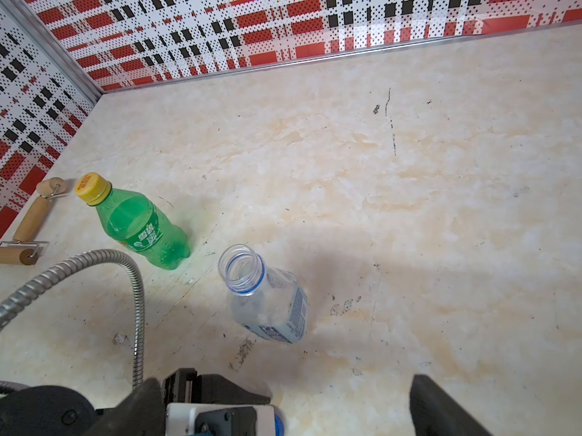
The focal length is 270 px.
### gripper goes 40 centimeters forward, fingertips short of the green bottle? True or false?
false

### Name the horizontal direction in the image that the green bottle should be moved to align with the gripper.
right

### Which horizontal direction should the yellow cap at pixel (92,189) be moved so that it is in the centre of the image, not off to one side?
right

